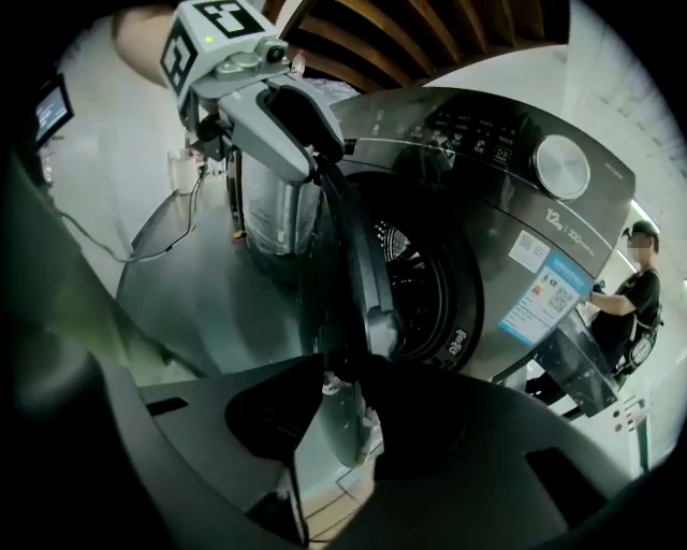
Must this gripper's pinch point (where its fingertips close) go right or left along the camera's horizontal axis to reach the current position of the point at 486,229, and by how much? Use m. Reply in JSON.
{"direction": "right", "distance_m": 0.168}

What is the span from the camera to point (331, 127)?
129 millimetres

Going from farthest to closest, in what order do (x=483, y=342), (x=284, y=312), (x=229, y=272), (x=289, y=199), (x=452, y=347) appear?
(x=229, y=272)
(x=284, y=312)
(x=289, y=199)
(x=452, y=347)
(x=483, y=342)

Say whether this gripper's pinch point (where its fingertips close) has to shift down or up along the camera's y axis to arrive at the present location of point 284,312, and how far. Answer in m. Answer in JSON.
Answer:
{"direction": "down", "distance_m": 0.136}

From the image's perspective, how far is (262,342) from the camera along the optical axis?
685 millimetres

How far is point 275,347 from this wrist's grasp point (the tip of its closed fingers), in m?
0.710

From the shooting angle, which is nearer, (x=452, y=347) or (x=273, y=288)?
(x=452, y=347)

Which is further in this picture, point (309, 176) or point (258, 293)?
point (258, 293)

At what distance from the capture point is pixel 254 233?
86.4 centimetres

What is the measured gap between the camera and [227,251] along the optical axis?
42.16 inches

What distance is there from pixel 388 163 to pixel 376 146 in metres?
0.041

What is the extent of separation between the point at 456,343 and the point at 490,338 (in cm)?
5.7

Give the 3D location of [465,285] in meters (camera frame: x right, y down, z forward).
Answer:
(0.160, 0.012, 0.188)

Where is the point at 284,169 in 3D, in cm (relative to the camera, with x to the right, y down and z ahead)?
(-4.9, -8.6, 11.2)

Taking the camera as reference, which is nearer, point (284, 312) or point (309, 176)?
point (309, 176)

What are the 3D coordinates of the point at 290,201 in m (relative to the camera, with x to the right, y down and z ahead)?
(-0.255, -0.345, 0.687)

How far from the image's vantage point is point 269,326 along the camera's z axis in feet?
2.462

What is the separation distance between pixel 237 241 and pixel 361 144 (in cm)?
129.7

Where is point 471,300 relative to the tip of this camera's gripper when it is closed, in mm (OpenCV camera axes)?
(176, -21, 78)

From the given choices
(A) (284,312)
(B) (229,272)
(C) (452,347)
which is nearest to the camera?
(C) (452,347)

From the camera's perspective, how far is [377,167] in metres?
0.234

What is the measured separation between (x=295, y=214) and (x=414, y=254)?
0.652 m

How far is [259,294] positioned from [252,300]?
0.048m

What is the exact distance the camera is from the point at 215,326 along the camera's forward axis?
2.261 feet

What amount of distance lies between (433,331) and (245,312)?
0.871 metres

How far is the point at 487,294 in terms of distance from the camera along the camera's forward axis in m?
0.164

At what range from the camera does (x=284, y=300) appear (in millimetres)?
865
